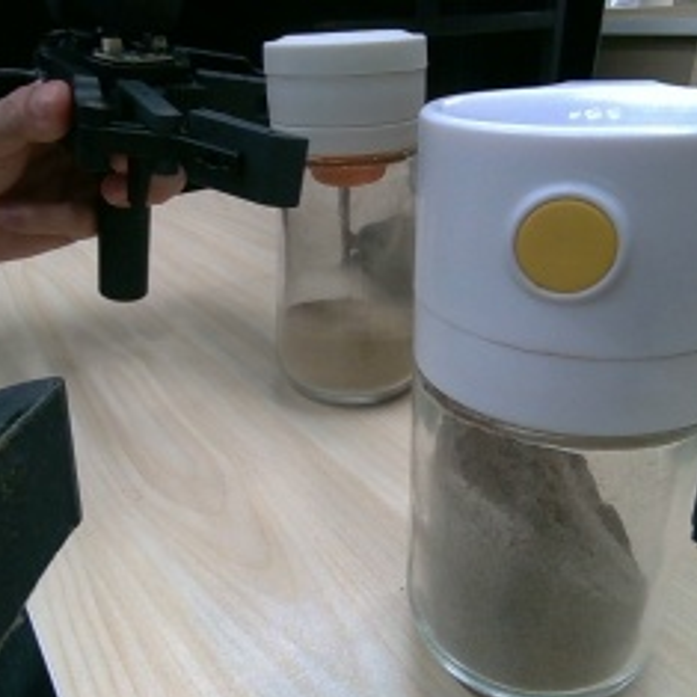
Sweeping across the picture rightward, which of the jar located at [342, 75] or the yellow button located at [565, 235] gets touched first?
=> The jar
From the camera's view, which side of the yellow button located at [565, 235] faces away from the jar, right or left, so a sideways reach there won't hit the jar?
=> Right
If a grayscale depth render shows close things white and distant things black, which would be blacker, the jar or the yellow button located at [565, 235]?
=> The jar
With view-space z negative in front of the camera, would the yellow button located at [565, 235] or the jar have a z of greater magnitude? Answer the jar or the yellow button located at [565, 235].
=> The jar
